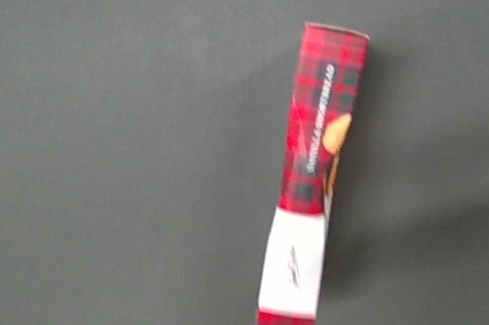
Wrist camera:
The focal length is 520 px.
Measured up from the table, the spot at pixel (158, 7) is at 0.0 centimetres.
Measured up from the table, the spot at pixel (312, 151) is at 10.2 centimetres.
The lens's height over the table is 43.7 centimetres.
